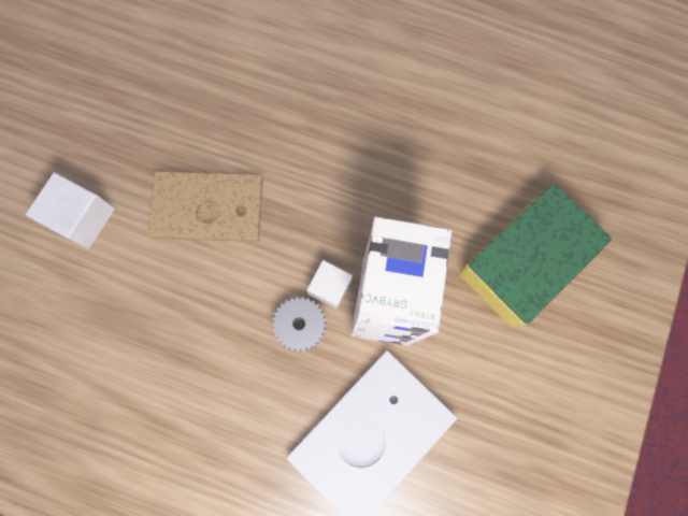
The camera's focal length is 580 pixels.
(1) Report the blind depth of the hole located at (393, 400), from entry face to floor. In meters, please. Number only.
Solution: 0.012
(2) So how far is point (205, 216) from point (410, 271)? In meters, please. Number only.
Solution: 0.214
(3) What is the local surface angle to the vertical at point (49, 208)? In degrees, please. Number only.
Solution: 90
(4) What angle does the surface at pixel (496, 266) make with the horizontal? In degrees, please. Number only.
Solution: 0
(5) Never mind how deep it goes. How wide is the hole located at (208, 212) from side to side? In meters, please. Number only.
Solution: 0.019
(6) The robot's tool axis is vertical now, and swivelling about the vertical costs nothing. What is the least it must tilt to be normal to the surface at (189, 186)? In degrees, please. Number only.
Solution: 0
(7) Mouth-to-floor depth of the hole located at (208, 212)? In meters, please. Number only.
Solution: 0.005
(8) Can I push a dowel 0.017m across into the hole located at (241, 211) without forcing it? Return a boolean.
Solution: False
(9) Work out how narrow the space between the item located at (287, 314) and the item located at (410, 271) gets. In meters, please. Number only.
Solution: 0.020
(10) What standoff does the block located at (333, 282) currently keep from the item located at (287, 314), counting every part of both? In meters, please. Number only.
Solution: 0.005
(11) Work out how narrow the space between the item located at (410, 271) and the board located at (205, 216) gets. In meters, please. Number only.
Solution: 0.087
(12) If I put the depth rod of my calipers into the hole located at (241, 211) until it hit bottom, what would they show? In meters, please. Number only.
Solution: 0.006
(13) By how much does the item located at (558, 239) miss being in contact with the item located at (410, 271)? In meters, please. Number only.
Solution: 0.034
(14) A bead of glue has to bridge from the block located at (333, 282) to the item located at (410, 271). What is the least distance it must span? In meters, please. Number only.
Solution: 0.007
